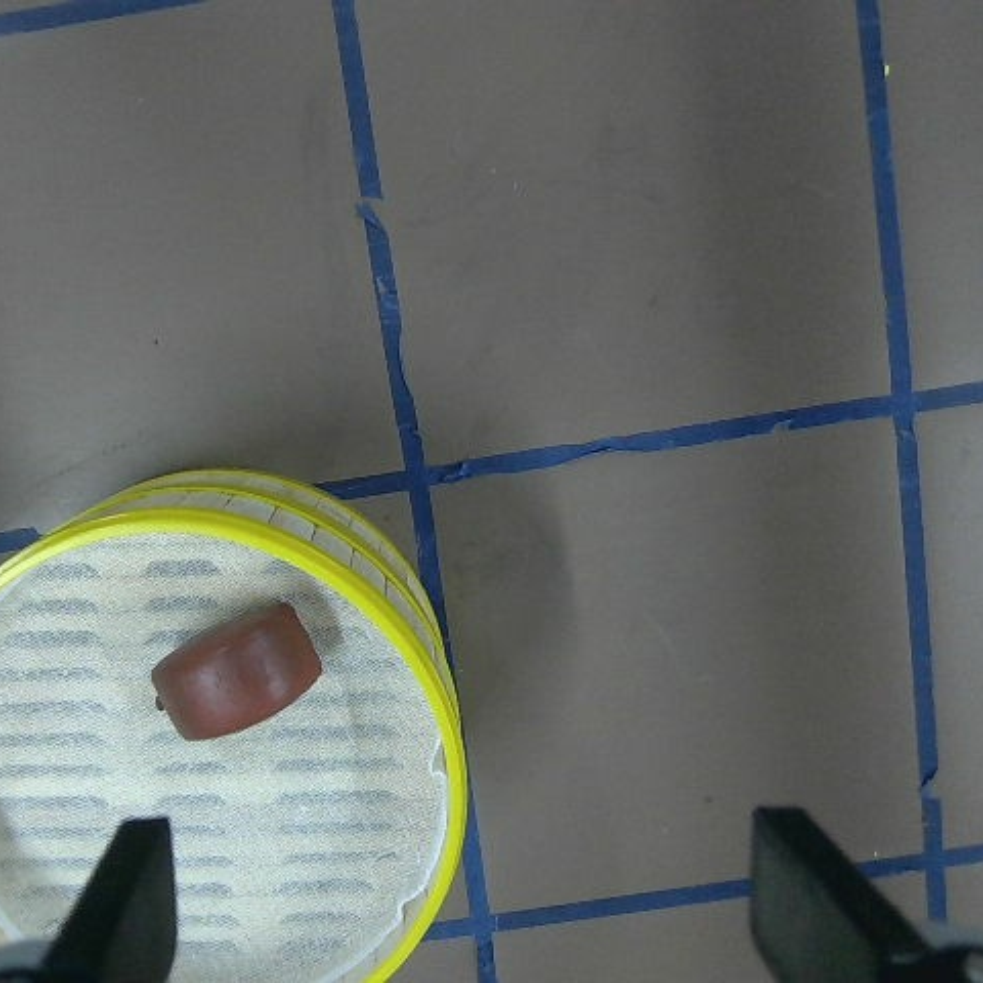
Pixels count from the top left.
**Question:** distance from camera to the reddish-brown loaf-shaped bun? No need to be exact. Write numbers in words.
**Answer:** three hundred sixty-three millimetres

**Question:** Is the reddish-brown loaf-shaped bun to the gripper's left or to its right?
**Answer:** left

